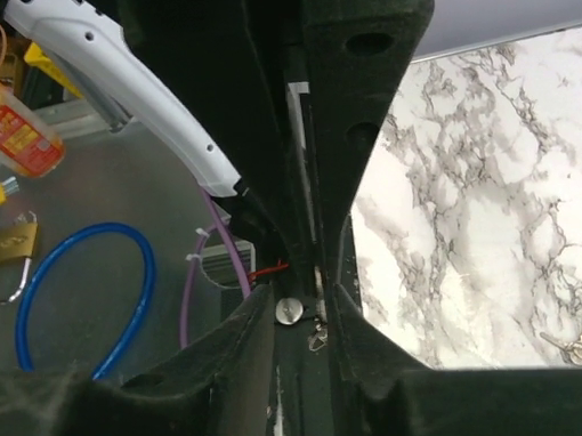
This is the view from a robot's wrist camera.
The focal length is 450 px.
Tell me the distance from the viewpoint to the spot at (x=451, y=253). Round it. 46 centimetres
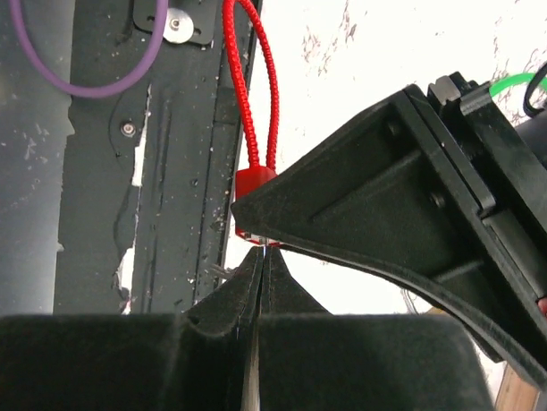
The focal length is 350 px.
Tell me the distance from the viewpoint to the spot at (x=427, y=55). Round it. 41 centimetres
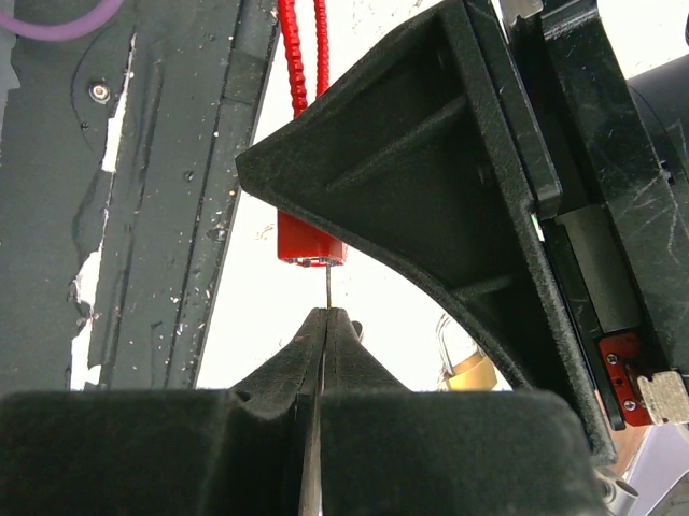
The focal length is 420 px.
Tell me the distance from the viewpoint to the spot at (x=563, y=221). Round it. 10 centimetres
